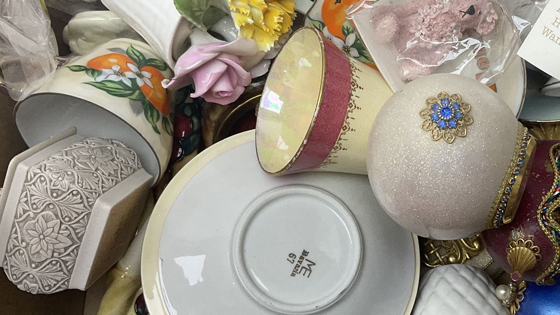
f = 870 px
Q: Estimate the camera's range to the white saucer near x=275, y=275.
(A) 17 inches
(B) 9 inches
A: (A)
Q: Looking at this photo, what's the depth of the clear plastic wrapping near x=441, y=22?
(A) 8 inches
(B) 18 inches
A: (B)
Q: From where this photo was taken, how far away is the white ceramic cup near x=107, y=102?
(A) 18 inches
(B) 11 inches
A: (A)
